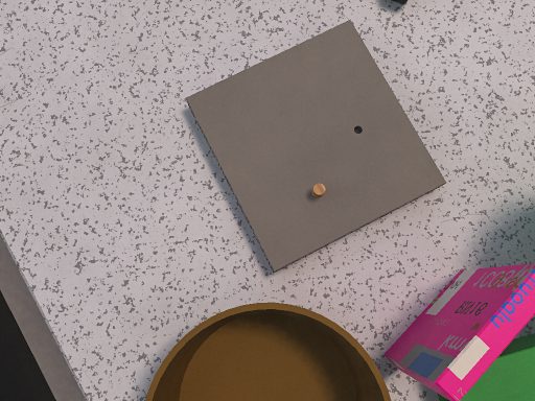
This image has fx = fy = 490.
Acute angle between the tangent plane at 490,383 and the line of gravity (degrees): 90
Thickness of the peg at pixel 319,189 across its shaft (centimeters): 0.6
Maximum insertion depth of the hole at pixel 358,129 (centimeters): 0.5
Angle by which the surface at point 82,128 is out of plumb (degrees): 90
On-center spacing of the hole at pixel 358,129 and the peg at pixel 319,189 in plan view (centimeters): 4.0
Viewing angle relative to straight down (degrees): 10
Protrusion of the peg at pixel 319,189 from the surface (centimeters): 0.9
